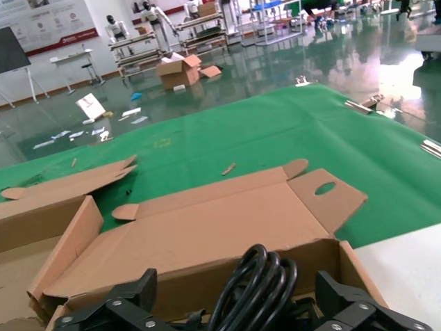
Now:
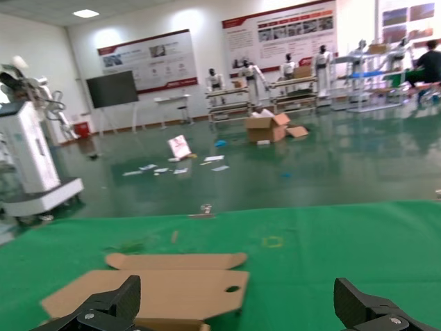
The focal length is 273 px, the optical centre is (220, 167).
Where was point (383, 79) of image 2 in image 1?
[284, 9]
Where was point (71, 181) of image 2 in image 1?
out of view
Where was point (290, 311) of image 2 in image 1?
[170, 179]
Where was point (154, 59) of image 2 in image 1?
[36, 10]
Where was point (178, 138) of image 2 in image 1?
[87, 98]
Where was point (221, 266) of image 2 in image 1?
[116, 169]
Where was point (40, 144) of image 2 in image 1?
out of view
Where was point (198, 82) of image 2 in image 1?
[98, 33]
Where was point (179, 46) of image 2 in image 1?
out of view
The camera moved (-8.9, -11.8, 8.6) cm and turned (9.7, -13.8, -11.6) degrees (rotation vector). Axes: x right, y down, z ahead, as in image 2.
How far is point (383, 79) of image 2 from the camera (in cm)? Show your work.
In image 1: (284, 9)
Lens distortion: small
Corrected for the turn = (284, 9) rotated by (-9.7, 13.8, 11.6) degrees = (378, 76)
Shift in x = 378 − 383 = -5 px, too small to triangulate
Estimated depth ≈ 584.6 cm
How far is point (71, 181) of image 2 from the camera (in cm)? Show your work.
In image 1: out of view, so can't triangulate
Estimated depth ≈ 304.0 cm
